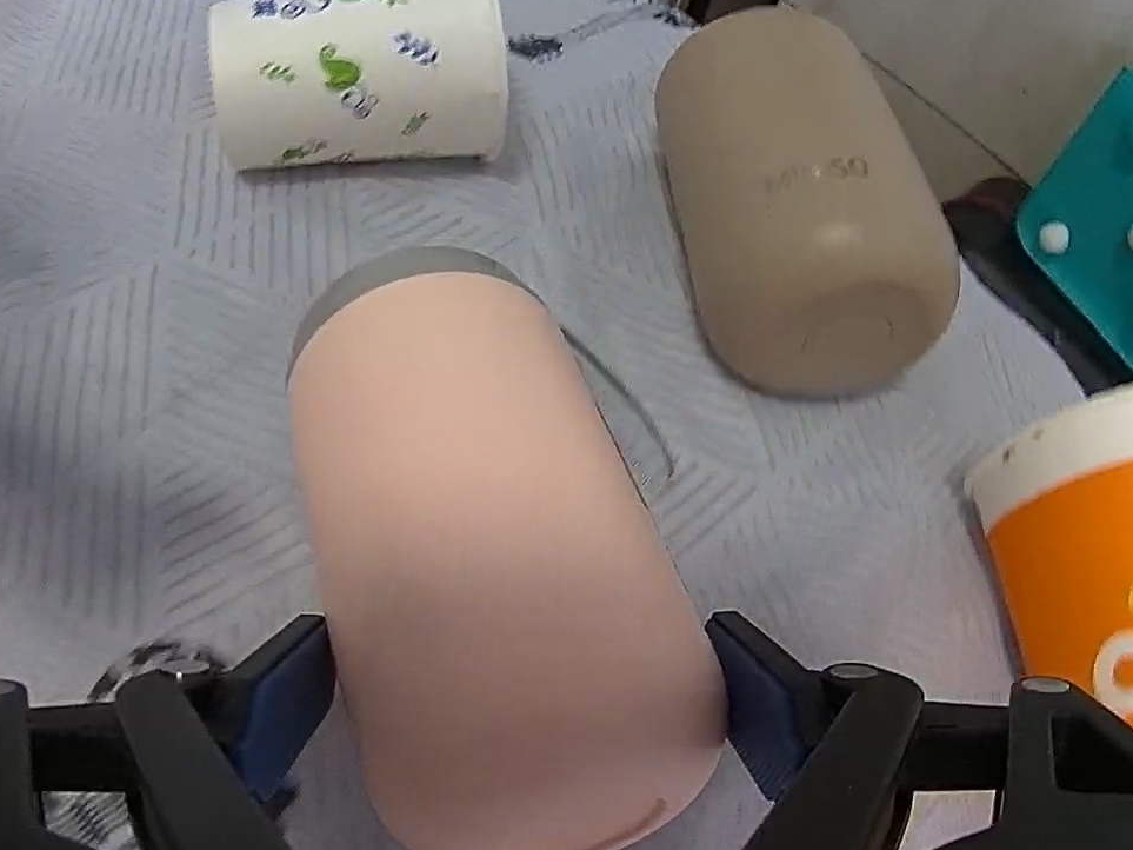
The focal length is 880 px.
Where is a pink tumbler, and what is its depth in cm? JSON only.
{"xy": [532, 689], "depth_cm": 10.9}
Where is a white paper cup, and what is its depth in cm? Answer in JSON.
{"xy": [368, 61], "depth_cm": 22.1}
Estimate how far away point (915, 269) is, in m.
0.20
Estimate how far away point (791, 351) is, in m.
0.23
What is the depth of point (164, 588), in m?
0.18
